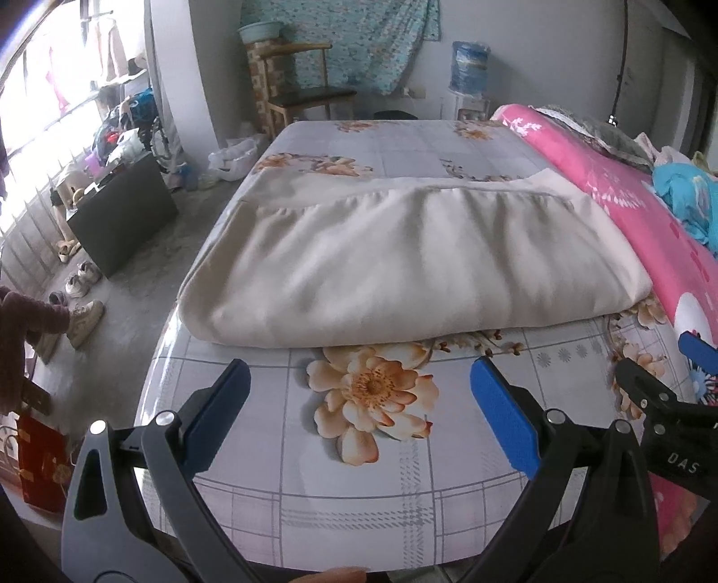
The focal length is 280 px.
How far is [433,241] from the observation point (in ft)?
0.72

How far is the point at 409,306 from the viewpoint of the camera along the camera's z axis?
0.19 meters

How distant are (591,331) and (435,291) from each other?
17.6 cm

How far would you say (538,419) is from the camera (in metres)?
0.06

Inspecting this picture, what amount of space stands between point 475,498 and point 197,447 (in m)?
0.17

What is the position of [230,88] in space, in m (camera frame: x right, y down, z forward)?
(-0.811, -1.230, 1.252)

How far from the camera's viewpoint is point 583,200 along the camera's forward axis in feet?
0.91

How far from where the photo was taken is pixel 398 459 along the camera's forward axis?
0.496 ft

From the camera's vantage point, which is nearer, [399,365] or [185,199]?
[399,365]

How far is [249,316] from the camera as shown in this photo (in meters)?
0.20

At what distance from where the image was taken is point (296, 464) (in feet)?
0.48

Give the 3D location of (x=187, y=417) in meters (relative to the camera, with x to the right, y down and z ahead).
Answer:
(-0.053, 0.040, 0.065)

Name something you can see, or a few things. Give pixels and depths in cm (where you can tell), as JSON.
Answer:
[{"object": "large cream garment", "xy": [404, 255], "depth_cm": 21.4}, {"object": "wooden chair", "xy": [305, 93], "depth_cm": 118.4}, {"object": "dark box", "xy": [120, 215]}, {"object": "water bottle", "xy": [469, 67]}, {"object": "grey floral sheet", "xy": [368, 470], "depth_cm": 14.6}]

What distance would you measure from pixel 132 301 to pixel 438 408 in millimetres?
1205

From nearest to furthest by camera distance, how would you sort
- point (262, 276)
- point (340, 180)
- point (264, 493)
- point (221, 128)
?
1. point (264, 493)
2. point (262, 276)
3. point (340, 180)
4. point (221, 128)

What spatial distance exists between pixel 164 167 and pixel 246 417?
203.6 cm

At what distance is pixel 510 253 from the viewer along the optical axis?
0.707 ft
